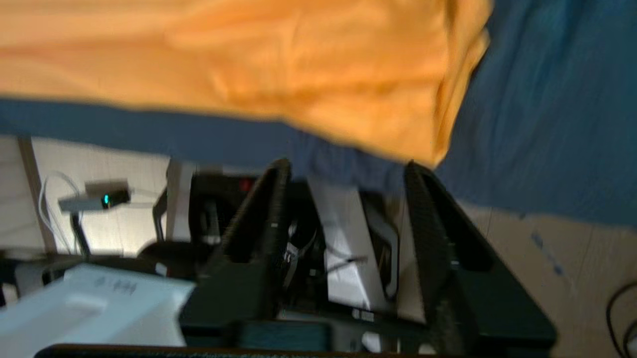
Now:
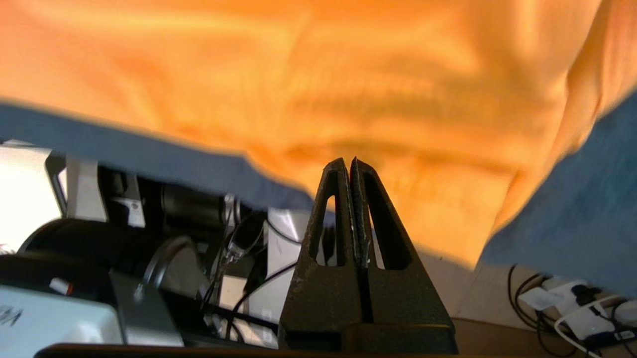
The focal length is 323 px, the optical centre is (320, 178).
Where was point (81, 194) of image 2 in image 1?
[176, 231]
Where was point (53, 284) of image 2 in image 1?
[157, 268]
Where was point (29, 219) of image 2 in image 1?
hidden
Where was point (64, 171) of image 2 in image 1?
[165, 214]
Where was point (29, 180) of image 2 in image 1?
[137, 234]
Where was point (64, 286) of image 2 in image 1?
[164, 268]
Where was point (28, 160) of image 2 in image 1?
[139, 217]
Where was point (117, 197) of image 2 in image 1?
[202, 235]
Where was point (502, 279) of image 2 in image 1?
[601, 322]
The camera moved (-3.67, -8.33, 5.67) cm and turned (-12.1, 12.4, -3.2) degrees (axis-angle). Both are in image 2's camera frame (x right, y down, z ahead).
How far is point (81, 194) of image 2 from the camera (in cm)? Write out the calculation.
Match in image 1: (176, 231)
Lens distortion: small
With the camera's turn undone = (176, 231) rotated by (12.1, -12.4, 3.2) degrees = (82, 153)
Parallax in y = 153 − 194 = -41 px
Pixels from centre = 153 − 178 = -25 px
Depth = (focal length × move down − pixels from centre × move ahead) ÷ parallax = (323 × (-8.33) − (-25) × 5.67) ÷ (-41) = (-2690.59 − (-141.75)) ÷ (-41) = -2548.84 ÷ (-41) = 62.2 cm
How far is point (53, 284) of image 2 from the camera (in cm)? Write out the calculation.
Match in image 1: (157, 268)
Lens distortion: small
With the camera's turn undone = (157, 268) rotated by (12.1, -12.4, 3.2) degrees = (61, 193)
Parallax in y = 193 − 284 = -91 px
Pixels from centre = 193 − 178 = 15 px
Depth = (focal length × move down − pixels from centre × move ahead) ÷ parallax = (323 × (-8.33) − 15 × 5.67) ÷ (-91) = (-2690.59 − 85.05) ÷ (-91) = -2775.64 ÷ (-91) = 30.5 cm
